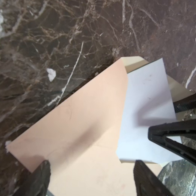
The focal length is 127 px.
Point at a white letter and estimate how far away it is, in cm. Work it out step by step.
Pixel: (144, 103)
Edge pixels: (138, 68), (149, 162)
Span in pixels = √((149 − 138)² + (162 − 68)²) = 95 px
Actual span ≈ 10.6 cm
Depth = focal length × actual span ÷ span in pixels = 127 × 10.6 ÷ 95 = 14.2 cm
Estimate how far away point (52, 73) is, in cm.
9.3
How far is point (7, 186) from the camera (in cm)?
8.5
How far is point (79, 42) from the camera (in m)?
0.101
